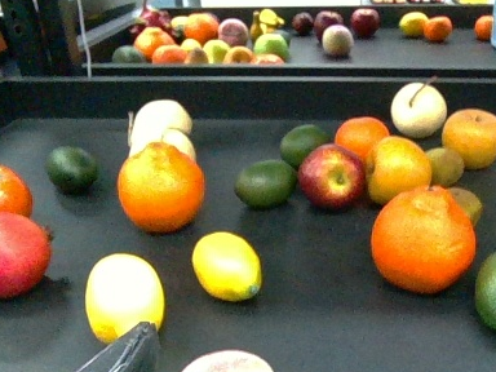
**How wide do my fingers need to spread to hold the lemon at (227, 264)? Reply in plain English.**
Somewhere near 6.7 cm.

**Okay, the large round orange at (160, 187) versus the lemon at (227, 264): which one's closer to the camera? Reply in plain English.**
It looks like the lemon is nearer.

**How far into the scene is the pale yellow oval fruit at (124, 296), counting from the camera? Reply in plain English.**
The pale yellow oval fruit at (124, 296) sits about 44.0 cm away.

